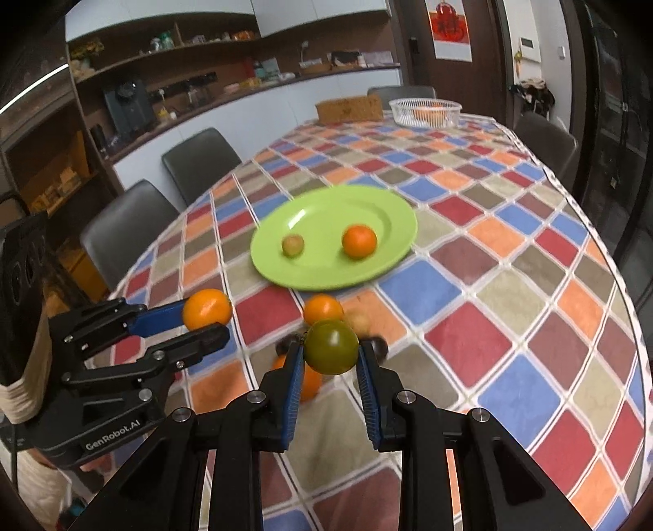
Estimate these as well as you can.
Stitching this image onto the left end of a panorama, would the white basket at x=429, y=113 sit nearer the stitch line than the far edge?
yes
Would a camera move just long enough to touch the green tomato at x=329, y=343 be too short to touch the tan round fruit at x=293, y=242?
yes
